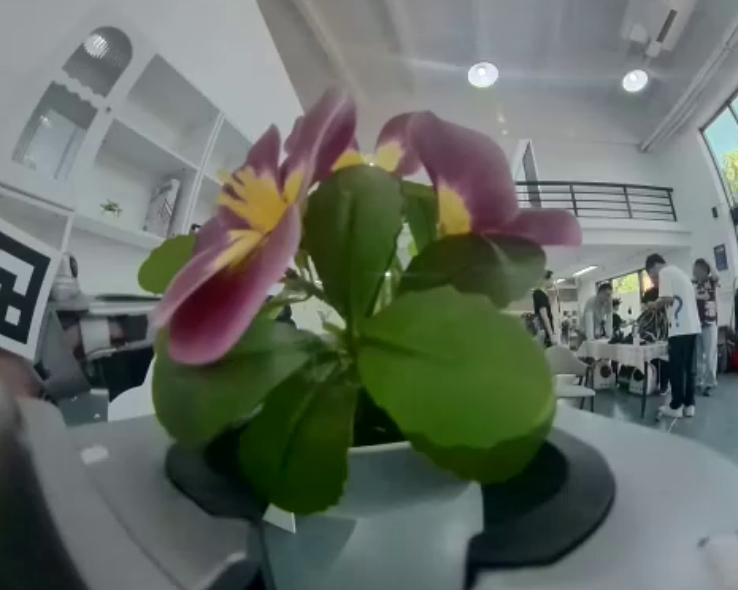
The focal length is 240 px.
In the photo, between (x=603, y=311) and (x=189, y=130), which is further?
(x=603, y=311)

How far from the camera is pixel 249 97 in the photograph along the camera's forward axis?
3.887 feet

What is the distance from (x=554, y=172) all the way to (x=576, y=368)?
13.280 feet

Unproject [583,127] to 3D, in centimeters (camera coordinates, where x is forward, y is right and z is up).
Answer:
(315.3, 441.3, 339.2)

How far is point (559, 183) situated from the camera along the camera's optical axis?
3.513m

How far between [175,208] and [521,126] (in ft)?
19.201

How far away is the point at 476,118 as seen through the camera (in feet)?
12.873

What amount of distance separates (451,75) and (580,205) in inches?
136.82

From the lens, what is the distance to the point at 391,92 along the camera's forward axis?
3946 millimetres

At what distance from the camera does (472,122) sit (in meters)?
4.068

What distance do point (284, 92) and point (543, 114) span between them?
4.961 meters

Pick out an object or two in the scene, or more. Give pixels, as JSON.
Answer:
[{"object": "flowers", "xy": [348, 240]}]

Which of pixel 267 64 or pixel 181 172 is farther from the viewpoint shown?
pixel 267 64

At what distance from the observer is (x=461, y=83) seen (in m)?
3.351

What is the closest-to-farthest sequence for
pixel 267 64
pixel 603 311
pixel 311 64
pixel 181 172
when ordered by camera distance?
pixel 181 172 → pixel 267 64 → pixel 603 311 → pixel 311 64

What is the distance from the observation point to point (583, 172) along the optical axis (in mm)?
3392

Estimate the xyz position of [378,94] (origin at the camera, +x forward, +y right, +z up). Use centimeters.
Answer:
(404.5, 15.1, 419.4)

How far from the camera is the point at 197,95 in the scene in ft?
2.267
